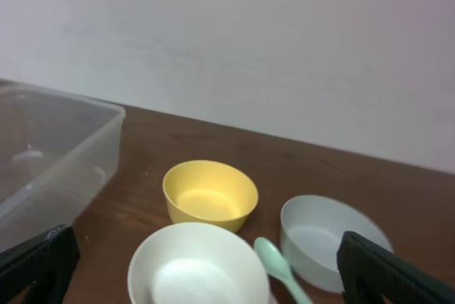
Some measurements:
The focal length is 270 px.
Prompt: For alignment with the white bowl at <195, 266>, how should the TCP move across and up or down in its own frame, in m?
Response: The sideways and vertical offset from the gripper's axis to the white bowl at <195, 266> is 0.01 m to the left and 0.16 m down.

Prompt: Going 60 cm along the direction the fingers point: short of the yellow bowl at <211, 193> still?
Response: nope

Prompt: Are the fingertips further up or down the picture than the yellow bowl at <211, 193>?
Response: In the picture, the fingertips appear further down.

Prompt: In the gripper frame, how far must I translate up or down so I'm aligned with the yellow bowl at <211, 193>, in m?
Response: The gripper's vertical error to the yellow bowl at <211, 193>, expressed in its own frame, is 0.15 m down.

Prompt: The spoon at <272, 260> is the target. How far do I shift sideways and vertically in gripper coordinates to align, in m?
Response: The alignment correction needed for the spoon at <272, 260> in the gripper frame is 0.08 m to the right and 0.17 m down.

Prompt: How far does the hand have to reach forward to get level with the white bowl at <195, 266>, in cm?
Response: Projected onto the approach axis, the distance from the fingertips to the white bowl at <195, 266> comes to 14 cm.

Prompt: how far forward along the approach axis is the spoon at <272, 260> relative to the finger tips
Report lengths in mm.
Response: In the gripper's forward direction, the gap from the tips to the spoon at <272, 260> measures 156 mm.

